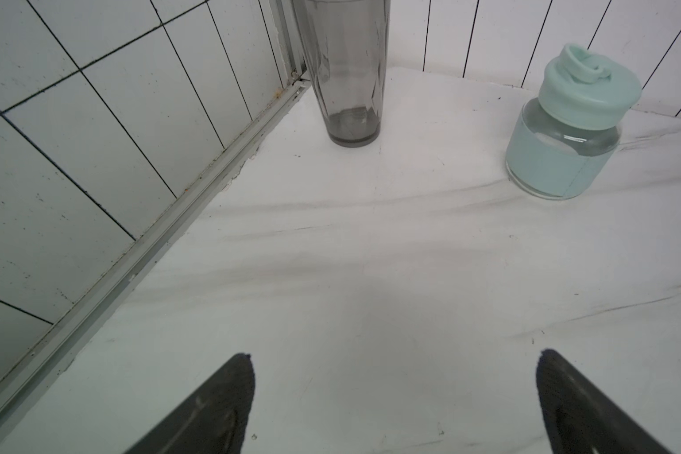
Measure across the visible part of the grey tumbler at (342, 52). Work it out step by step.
True span: about 7.2 cm
Opposite edges: (306, 63), (387, 40)
Apparent span = sqrt((387 - 306)^2 + (63 - 40)^2) = 84 px
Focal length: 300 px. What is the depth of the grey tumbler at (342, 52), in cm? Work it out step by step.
Distance from the camera = focal length * true span / apparent span = 300 * 7.2 / 84 = 25.7 cm
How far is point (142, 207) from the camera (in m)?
0.304
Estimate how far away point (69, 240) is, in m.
0.252
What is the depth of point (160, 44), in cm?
29.8
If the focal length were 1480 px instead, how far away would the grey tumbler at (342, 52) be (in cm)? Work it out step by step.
Distance from the camera = focal length * true span / apparent span = 1480 * 7.2 / 84 = 126.9 cm
